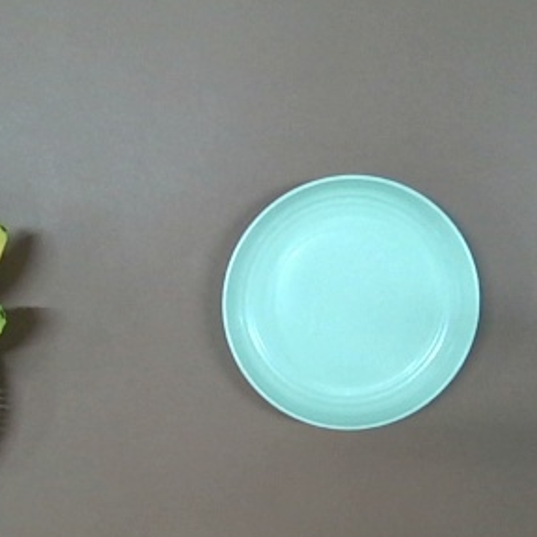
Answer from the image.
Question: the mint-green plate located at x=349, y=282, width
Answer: 19.8 cm

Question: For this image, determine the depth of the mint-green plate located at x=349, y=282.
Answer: 57.8 cm

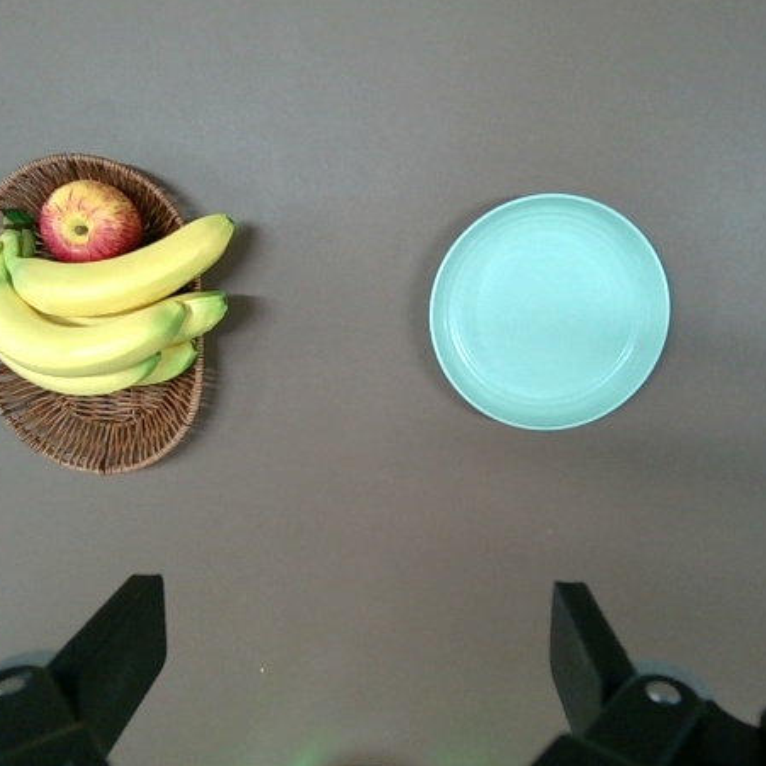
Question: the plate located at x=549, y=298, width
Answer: 19.7 cm

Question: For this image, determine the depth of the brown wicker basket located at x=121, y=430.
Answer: 61.0 cm

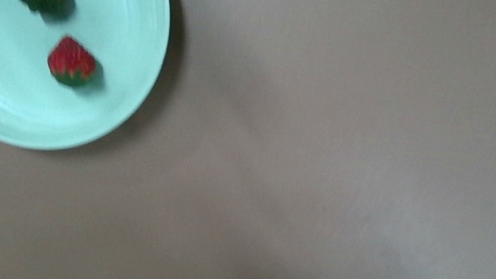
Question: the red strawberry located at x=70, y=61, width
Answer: 3.1 cm

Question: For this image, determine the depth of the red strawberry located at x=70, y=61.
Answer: 27.3 cm

